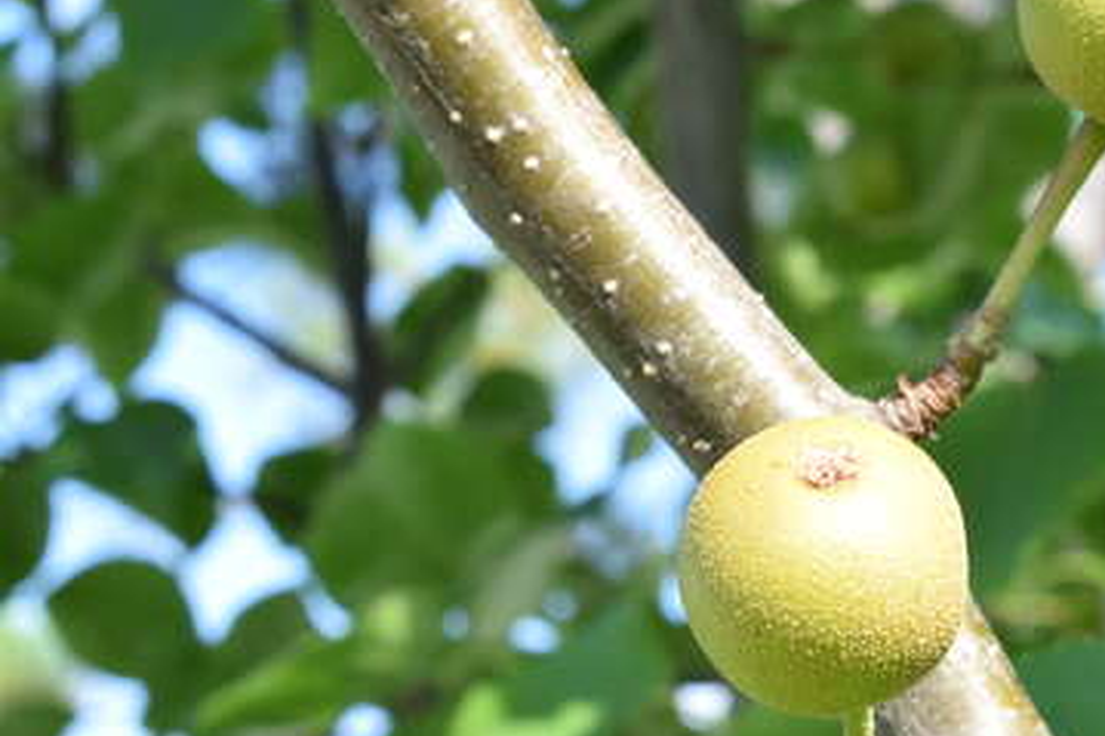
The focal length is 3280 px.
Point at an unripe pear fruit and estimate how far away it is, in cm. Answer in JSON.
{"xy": [823, 565], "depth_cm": 29.1}
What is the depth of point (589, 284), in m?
0.346
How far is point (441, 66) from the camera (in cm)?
34.5
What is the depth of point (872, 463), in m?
0.294
